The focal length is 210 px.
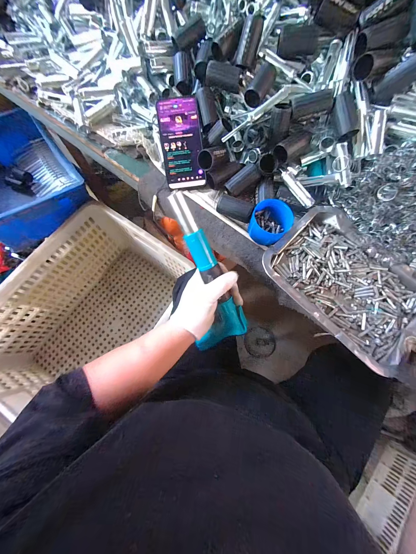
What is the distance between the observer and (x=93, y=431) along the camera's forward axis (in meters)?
0.250

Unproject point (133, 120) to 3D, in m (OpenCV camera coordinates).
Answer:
(-0.160, -0.333, 0.451)

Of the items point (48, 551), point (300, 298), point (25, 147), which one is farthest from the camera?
point (25, 147)

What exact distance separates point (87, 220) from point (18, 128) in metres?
0.417

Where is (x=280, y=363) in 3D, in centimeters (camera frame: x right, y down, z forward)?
(31.3, 37.5, 91.4)

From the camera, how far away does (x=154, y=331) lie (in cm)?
32.6

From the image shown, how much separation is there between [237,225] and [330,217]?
0.551ft

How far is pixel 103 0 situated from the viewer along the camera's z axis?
0.457 m

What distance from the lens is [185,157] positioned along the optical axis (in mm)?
408

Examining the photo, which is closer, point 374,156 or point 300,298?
point 300,298

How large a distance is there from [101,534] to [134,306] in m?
0.775

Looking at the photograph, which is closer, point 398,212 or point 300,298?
point 300,298

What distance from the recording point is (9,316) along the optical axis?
688 millimetres

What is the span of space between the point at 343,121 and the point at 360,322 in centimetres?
32.8

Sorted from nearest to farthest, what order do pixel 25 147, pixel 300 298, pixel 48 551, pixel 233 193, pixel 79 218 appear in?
pixel 48 551 < pixel 300 298 < pixel 233 193 < pixel 79 218 < pixel 25 147

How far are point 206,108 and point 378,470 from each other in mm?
1331

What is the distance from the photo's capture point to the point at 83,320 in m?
0.933

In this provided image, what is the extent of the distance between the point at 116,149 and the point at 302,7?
0.415 metres

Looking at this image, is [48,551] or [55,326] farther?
[55,326]

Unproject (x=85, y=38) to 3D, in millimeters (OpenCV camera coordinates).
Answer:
(-278, -542, 481)

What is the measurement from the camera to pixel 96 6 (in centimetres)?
45.7

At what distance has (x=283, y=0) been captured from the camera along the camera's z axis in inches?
15.58

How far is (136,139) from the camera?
41.9cm
